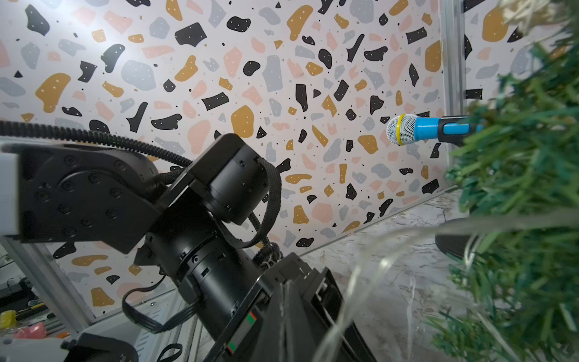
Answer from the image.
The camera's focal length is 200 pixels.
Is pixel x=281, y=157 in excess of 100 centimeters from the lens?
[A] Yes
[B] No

B

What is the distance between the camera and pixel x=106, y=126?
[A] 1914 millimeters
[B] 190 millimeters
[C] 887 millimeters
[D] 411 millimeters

D

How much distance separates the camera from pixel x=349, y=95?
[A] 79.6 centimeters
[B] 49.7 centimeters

B

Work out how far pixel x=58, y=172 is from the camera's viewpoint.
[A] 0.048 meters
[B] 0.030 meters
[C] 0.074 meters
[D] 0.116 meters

D

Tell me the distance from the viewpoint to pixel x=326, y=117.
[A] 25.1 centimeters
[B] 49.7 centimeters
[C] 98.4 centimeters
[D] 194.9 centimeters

B

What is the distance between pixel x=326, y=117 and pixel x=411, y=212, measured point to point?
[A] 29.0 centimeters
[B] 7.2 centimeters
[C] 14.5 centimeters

A

